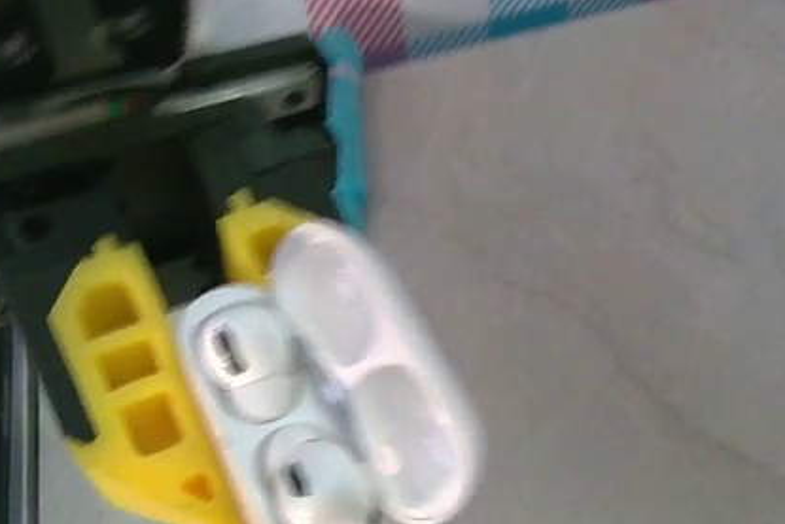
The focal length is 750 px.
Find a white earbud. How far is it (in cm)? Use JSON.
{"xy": [244, 343], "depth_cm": 13.1}
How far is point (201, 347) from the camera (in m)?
0.13
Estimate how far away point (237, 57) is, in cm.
17.1
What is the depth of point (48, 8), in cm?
10.8
